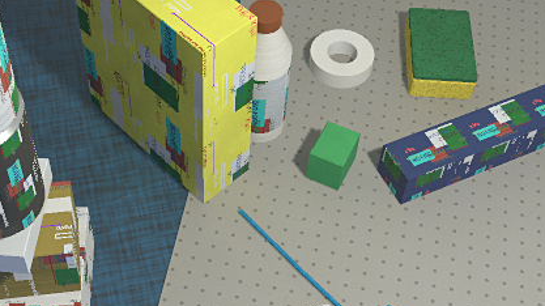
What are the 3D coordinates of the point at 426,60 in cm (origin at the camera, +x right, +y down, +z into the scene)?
(15.7, -9.4, 94.7)

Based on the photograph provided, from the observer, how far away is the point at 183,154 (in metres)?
0.835

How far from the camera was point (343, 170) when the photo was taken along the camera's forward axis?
86.2 centimetres

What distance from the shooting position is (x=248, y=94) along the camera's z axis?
0.797 metres

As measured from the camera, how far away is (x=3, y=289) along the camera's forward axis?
71.8 cm

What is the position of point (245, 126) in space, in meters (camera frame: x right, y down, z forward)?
(-0.025, -0.024, 0.828)

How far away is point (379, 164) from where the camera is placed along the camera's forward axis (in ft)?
2.917

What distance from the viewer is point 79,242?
0.763 m

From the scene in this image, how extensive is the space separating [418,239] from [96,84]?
0.344 metres

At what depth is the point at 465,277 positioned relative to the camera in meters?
0.835

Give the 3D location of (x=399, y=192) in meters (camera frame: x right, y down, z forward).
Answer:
(0.118, 0.037, 0.871)

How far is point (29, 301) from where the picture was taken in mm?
731

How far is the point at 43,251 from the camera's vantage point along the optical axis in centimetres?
68.9
